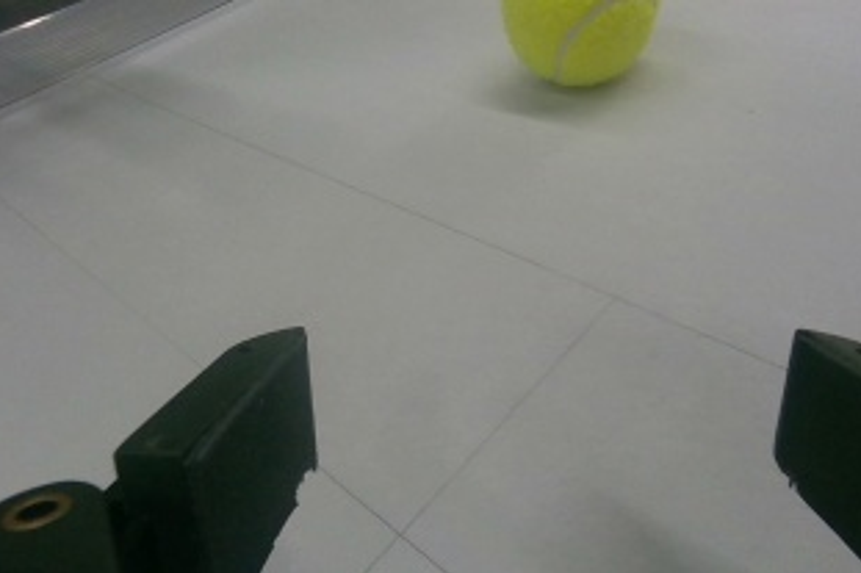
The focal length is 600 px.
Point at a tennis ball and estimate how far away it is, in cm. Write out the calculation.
Position in the image: (577, 37)
Edges: (513, 42), (646, 42)
Apparent size = 646 − 513 = 133 px
Physical size ≈ 5.5 cm
Distance = focal length × physical size ÷ apparent size = 600 × 5.5 ÷ 133 = 24.8 cm
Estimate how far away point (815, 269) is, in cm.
18.0
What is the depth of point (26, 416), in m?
0.186
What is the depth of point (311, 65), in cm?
34.0
